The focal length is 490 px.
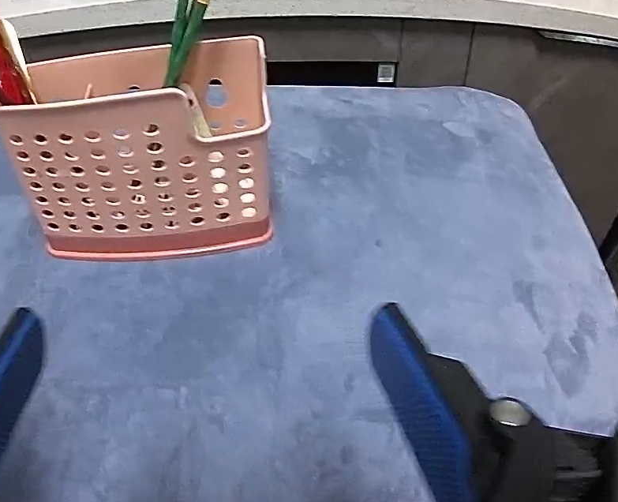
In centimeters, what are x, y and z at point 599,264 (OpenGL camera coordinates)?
(25.9, -2.0, -37.8)

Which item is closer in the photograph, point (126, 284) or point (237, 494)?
point (237, 494)

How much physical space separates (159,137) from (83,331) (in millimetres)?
151

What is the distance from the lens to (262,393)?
30.2cm

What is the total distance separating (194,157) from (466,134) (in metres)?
0.305

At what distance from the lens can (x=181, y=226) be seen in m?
0.350

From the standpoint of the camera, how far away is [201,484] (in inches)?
10.24

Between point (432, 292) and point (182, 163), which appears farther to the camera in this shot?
point (432, 292)

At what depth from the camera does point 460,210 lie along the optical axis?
1.357 ft

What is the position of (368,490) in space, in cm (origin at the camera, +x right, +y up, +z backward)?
(4.0, -14.1, -26.3)

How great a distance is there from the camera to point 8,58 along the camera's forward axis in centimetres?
27.6

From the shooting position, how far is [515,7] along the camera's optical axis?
0.640 metres

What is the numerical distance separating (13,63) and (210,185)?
17.0 cm

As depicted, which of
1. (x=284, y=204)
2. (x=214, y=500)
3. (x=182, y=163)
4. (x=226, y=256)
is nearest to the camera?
(x=214, y=500)

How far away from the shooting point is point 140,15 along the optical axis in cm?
61.6

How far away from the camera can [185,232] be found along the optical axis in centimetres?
35.6

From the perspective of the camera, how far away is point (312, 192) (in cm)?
42.0

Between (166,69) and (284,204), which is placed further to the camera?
(284,204)

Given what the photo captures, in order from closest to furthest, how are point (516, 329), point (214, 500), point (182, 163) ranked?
point (214, 500), point (182, 163), point (516, 329)

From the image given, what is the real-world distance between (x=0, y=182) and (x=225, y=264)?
0.256 metres

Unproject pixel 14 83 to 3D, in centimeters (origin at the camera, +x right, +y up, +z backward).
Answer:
(-20.5, 11.6, -28.4)

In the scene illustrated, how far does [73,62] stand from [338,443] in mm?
309

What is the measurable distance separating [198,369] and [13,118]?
0.203m
